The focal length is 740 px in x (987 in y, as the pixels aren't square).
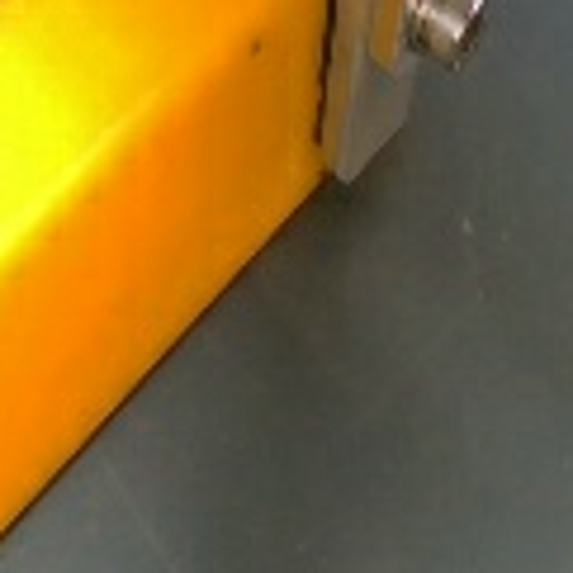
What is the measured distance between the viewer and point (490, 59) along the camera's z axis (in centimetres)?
17.1

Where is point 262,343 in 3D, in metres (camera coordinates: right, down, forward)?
(-0.005, 0.008, 0.141)

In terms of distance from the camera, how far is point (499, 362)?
14.3cm

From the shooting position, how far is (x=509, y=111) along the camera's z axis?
0.166 m

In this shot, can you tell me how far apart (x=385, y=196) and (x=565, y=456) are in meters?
0.050

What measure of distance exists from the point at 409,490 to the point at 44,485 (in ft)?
0.207

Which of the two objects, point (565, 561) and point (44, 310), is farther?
point (565, 561)

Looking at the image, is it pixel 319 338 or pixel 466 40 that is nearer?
pixel 466 40

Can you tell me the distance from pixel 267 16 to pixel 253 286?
0.141 feet

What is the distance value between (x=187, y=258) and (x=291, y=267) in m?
0.024

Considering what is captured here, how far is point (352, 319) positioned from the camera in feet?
0.473

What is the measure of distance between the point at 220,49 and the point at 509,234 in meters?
0.071

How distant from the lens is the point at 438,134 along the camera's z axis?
6.38 inches

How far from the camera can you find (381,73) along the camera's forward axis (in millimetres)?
138

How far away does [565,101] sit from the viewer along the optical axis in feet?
0.551

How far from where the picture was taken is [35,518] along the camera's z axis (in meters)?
0.126

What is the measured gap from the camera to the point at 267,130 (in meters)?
0.132

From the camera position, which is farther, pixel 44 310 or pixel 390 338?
pixel 390 338

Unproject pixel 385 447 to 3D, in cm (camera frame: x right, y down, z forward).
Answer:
(1.7, 2.1, 13.5)

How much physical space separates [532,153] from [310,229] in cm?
5.1

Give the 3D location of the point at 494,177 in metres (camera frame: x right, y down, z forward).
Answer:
(0.044, -0.017, 0.159)
